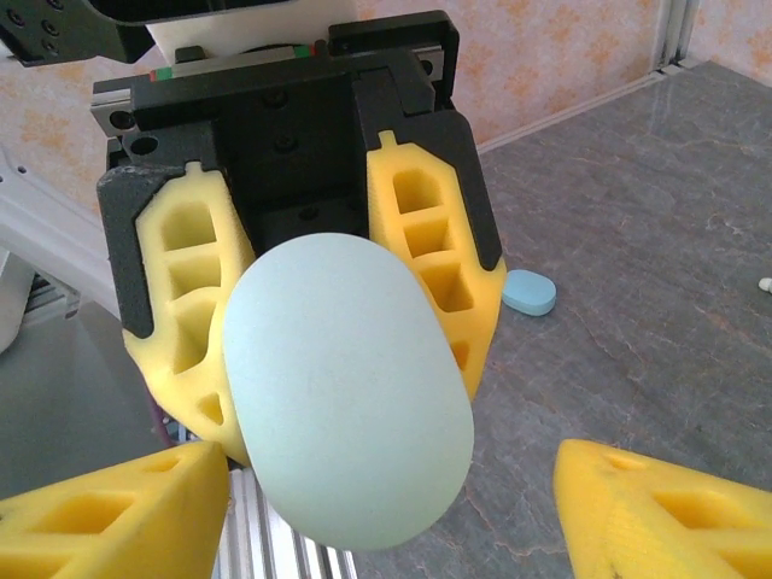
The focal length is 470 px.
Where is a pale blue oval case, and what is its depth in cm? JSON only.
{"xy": [528, 291], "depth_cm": 48.6}
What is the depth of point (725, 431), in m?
0.38
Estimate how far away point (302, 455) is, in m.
0.08
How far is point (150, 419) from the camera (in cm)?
53.5
